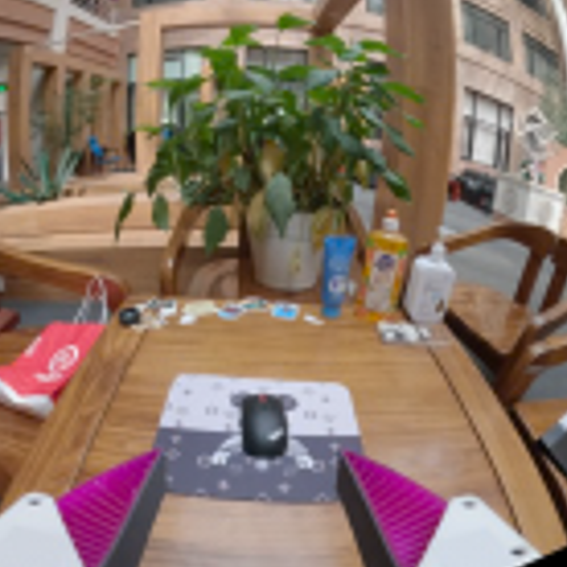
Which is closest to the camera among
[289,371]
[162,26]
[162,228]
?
[289,371]

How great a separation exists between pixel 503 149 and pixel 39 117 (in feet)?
30.480

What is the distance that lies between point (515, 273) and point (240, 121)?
132.86 inches

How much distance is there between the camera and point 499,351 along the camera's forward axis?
0.949 m

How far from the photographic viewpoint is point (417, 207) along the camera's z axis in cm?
174.6

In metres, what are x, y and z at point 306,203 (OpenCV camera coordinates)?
(0.073, -0.250, 1.100)

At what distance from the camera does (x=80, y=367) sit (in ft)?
1.610

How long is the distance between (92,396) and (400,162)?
1676mm

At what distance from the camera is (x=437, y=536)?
0.077m

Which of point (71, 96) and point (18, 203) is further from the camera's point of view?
point (71, 96)

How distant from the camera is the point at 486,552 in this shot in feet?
0.204

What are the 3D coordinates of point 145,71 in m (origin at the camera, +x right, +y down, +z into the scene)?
(-1.650, -2.763, 3.745)

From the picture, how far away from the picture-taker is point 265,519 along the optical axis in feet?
1.006

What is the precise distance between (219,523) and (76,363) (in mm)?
550

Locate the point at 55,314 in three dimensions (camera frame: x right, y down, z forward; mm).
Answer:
(-1378, 155, 1866)

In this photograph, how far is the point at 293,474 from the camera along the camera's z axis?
0.363 meters

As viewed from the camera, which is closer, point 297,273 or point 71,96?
point 297,273

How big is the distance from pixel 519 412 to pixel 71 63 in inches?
282.90

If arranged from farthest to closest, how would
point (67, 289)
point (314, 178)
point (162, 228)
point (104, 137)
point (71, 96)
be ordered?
point (104, 137), point (71, 96), point (162, 228), point (314, 178), point (67, 289)

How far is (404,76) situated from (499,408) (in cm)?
159.9

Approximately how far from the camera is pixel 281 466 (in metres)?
0.373

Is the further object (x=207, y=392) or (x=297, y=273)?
(x=297, y=273)

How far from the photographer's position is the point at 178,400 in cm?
45.7
